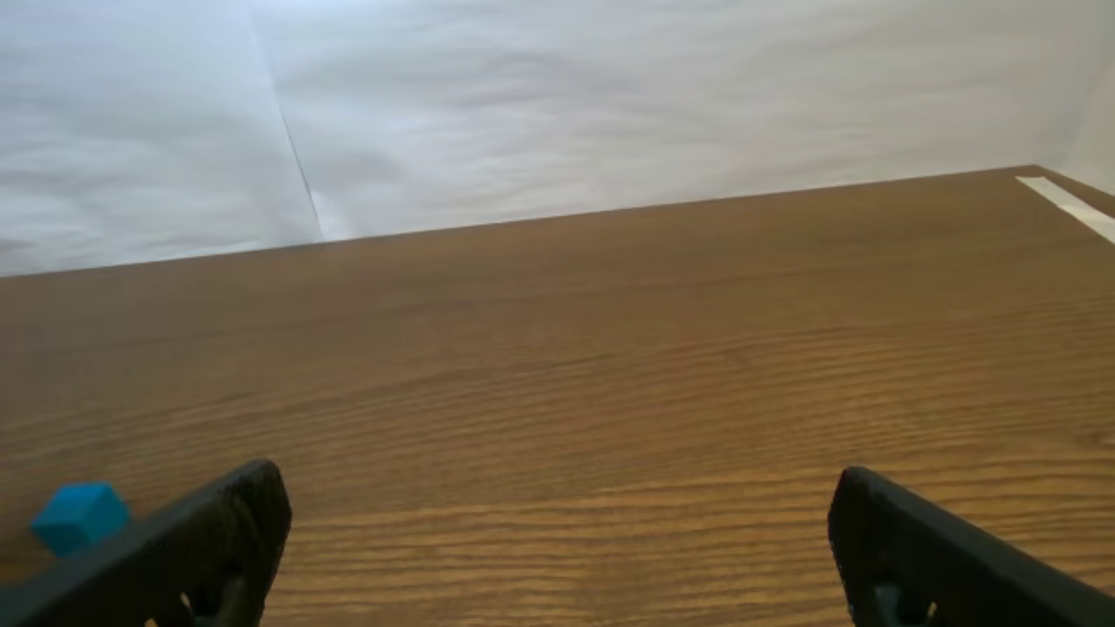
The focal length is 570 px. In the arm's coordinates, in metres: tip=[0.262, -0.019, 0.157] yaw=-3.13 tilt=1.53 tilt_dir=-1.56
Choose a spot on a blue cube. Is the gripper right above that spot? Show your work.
Blue cube: pixel (82, 516)
Where the gripper would land: below the image
Gap right in the image ≈ -0.267 m
Gap up in the image ≈ 0.129 m
Image right, in the arm's axes = (cos(yaw), sin(yaw)) = (cos(-3.13), sin(-3.13)) = (-1.000, -0.012)
Image up, in the arm's axes = (-sin(yaw), cos(yaw)) = (0.012, -1.000)
Move = gap right · image right + gap up · image up = -0.267 · (-1.000, -0.012) + 0.129 · (0.012, -1.000) = (0.269, -0.126) m
Target = tip + move = (0.262, -0.019) + (0.269, -0.126) = (0.531, -0.145) m
Length of the move = √(0.269² + (-0.126)²) = 0.297 m
Lined up (within 0.02 m)? 0.297 ≥ 0.02, so no
